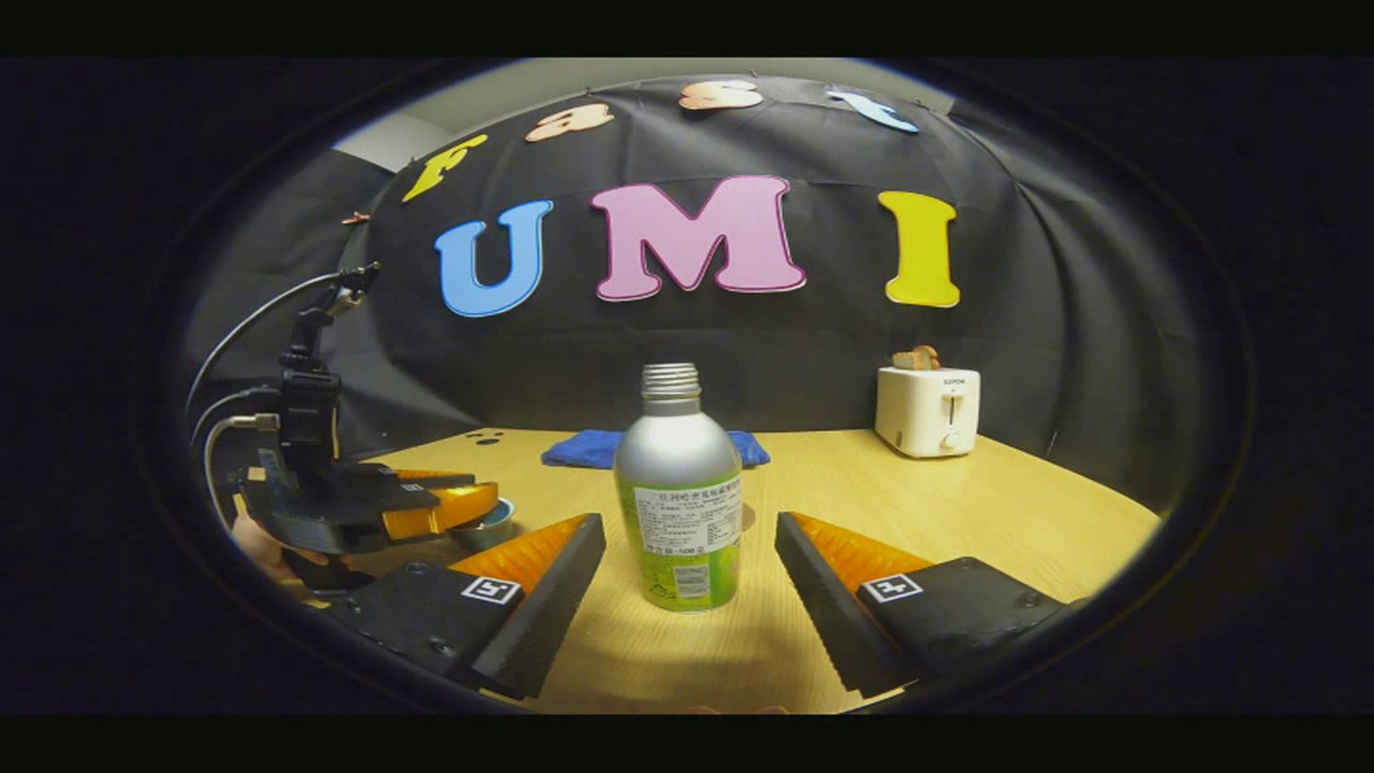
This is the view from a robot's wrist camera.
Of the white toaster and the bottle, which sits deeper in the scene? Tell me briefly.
The white toaster.
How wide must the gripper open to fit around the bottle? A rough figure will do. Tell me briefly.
Probably around 66 mm.
